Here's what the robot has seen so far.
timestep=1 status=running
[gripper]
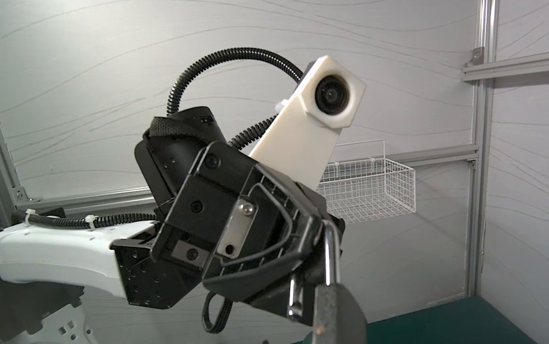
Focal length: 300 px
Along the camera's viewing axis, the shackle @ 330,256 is 0.10 metres out.
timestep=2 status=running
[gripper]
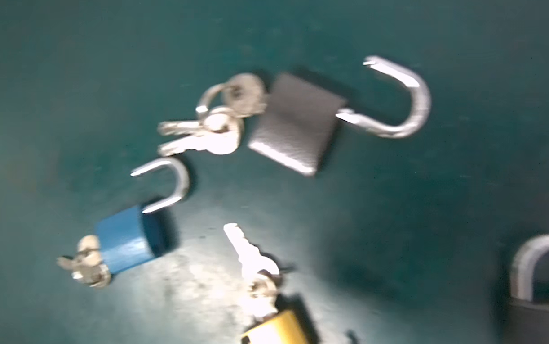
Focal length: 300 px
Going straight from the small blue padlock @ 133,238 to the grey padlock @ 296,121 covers 0.09 metres.
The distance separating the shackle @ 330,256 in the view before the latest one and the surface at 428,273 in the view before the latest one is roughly 0.82 metres.
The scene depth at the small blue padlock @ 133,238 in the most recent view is 0.15 metres.
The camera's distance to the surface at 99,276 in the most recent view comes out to 0.16 metres.
